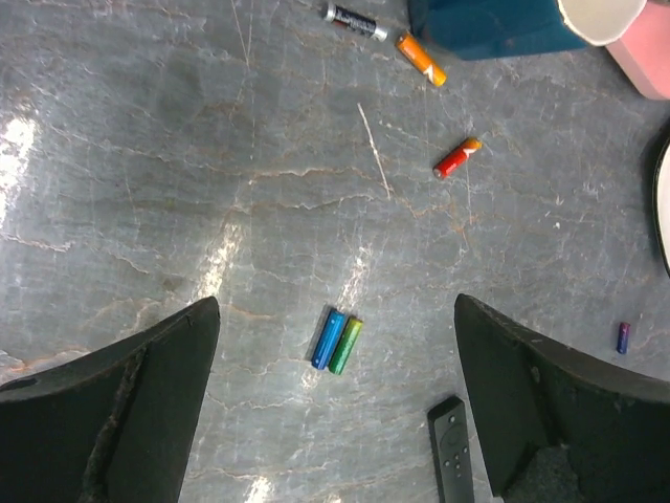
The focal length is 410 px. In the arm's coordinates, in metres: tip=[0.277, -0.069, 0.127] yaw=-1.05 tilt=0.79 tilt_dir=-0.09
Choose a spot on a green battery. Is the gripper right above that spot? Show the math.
Green battery: pixel (350, 334)
Spot straight below the gripper: (239, 243)
Gap right in the image ≈ 0.075 m
Gap up in the image ≈ -0.075 m
Image right, in the arm's axes = (cos(yaw), sin(yaw)) = (cos(-1.05), sin(-1.05)) = (0.498, -0.867)
Image up, in the arm's axes = (-sin(yaw), cos(yaw)) = (0.867, 0.498)
Move = gap right × image right + gap up × image up = 0.075 × (0.498, -0.867) + (-0.075) × (0.867, 0.498) = (-0.028, -0.102) m
Target = tip + move = (0.277, -0.069) + (-0.028, -0.102) = (0.249, -0.171) m
Distance to move = √((-0.028)² + (-0.102)²) = 0.106 m
Lined up (within 0.02 m)? 0.106 ≥ 0.02, so no
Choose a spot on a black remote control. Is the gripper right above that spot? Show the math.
Black remote control: pixel (447, 423)
Spot straight below the gripper: (239, 243)
Gap right in the image ≈ 0.178 m
Gap up in the image ≈ -0.190 m
Image right, in the arm's axes = (cos(yaw), sin(yaw)) = (cos(-1.05), sin(-1.05)) = (0.498, -0.867)
Image up, in the arm's axes = (-sin(yaw), cos(yaw)) = (0.867, 0.498)
Move = gap right × image right + gap up × image up = 0.178 × (0.498, -0.867) + (-0.190) × (0.867, 0.498) = (-0.076, -0.249) m
Target = tip + move = (0.277, -0.069) + (-0.076, -0.249) = (0.201, -0.318) m
Distance to move = √((-0.076)² + (-0.249)²) = 0.260 m
Lined up (within 0.02 m)? 0.260 ≥ 0.02, so no
